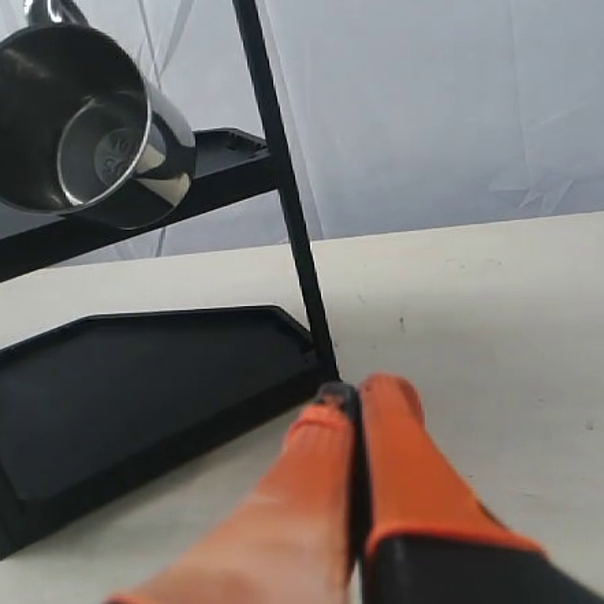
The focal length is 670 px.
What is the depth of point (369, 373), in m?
0.498
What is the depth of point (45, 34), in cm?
29.8
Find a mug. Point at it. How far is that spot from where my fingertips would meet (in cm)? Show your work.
Where the fingertips would meet: pixel (361, 430), depth ≈ 12.0 cm
Mug: pixel (67, 134), depth ≈ 36.0 cm
Forward = object depth − fingertip depth = 36.0 − 12.0 = 24.0 cm
Right of the fingertips ≈ -15.7 cm
Down from the fingertips ≈ -9.4 cm
Total distance = √(forward² + right² + down²) = √(24.0² + (-15.7)² + (-9.4)²) = 30.2 cm
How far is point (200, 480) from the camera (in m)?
0.425
